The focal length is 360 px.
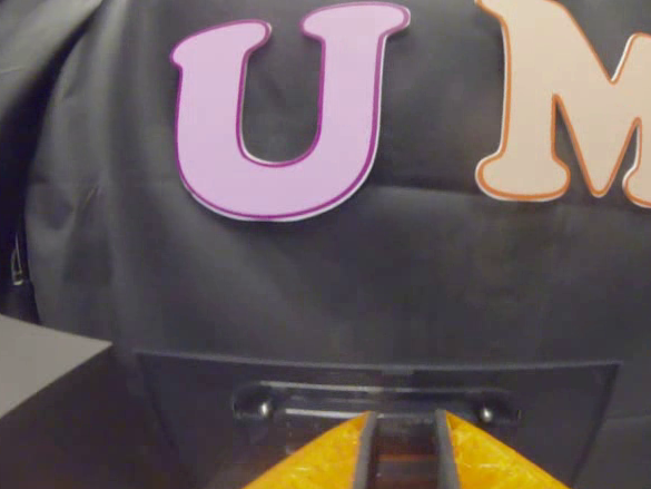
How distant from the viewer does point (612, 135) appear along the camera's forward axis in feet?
0.975

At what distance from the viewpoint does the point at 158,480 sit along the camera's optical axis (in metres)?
0.245

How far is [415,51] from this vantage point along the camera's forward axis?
340 mm

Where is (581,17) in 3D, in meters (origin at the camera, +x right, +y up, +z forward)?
(0.273, 0.334, 0.273)

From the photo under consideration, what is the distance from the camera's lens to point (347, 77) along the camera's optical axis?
36.3 centimetres

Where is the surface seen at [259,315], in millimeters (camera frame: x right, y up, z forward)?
(-86, -100, 451)

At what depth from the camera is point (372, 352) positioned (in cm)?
42.3

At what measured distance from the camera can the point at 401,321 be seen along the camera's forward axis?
40.6 cm

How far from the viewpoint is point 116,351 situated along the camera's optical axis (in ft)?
0.804

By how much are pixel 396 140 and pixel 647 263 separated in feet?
1.167

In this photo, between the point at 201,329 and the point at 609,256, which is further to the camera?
the point at 201,329

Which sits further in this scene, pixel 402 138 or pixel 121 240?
pixel 121 240

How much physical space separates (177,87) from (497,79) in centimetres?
40.4

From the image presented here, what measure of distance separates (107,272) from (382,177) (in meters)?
0.448

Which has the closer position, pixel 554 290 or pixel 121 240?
pixel 554 290

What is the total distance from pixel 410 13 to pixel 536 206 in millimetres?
296

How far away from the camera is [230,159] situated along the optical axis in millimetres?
421

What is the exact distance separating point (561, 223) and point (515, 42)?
9.54 inches

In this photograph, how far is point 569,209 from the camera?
334 mm

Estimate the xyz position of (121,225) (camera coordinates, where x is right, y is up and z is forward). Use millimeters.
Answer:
(-309, 38, 483)

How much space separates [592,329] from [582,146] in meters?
0.261
